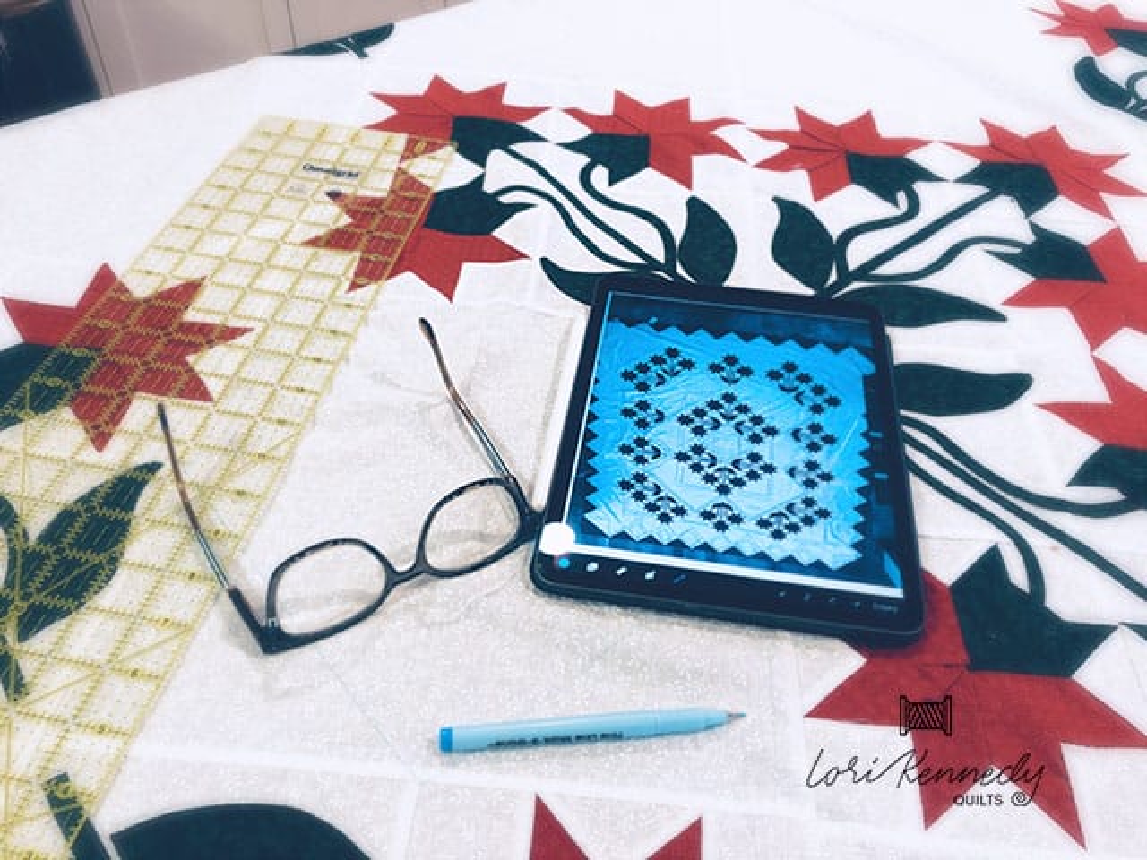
1. Depth check: which is nearer the camera, the tablet computer or the blue marking pen? Use a full sentence.
From the camera's viewpoint, the closer of the tablet computer and the blue marking pen is the blue marking pen.
2. Could you check which is nearer to the camera, the eyeglasses or the spot at pixel (405, 368)? Use a full sentence.
In the comparison between the eyeglasses and the spot at pixel (405, 368), the closer to the camera is the eyeglasses.
3. Say the depth of the spot at pixel (586, 147). Use a full sentence.
The range from the camera to the spot at pixel (586, 147) is 0.815 m.
4. How far is the spot at pixel (203, 17) from me, looking through this camera? Use a full sentence.
The range from the camera to the spot at pixel (203, 17) is 0.844 m.
5. Kindly provide the distance between the eyeglasses seen at (366, 570) and the blue marking pen seen at (581, 730). Use a full sentence.
The 3D distance between the eyeglasses seen at (366, 570) and the blue marking pen seen at (581, 730) comes to 0.132 m.
